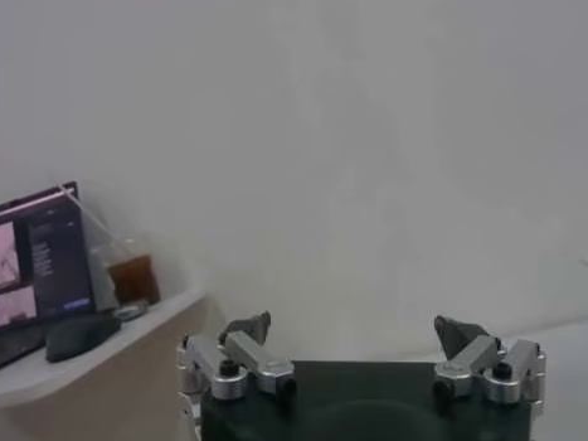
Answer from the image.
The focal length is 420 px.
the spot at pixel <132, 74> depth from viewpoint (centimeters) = 79.3
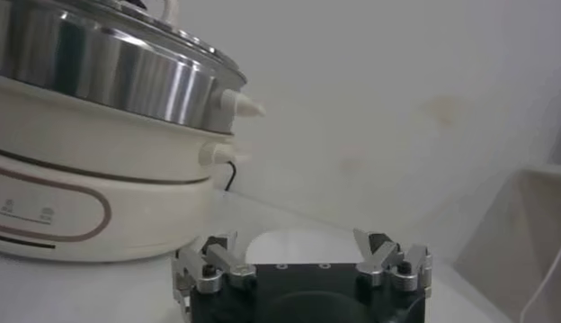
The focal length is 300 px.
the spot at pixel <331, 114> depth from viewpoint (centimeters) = 67.1
